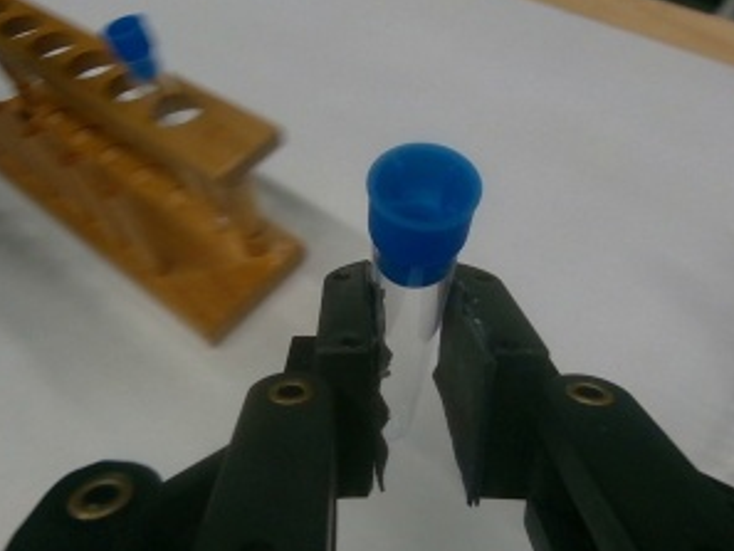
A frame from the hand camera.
Tell me the distance from the viewpoint to point (500, 151).
32.6 cm
Tell me the distance from the viewpoint to point (349, 379).
7.5 cm
Tell me the distance from the viewpoint to point (253, 539).
4.7 cm
Tell me the distance from the viewpoint to point (344, 70).
38.2 cm
Tell me the distance from the viewpoint to point (228, 35).
41.3 cm
Tell me the distance from the viewpoint to point (164, 122).
22.4 cm
In this picture, how far from the camera is point (142, 238)?
23.8 cm
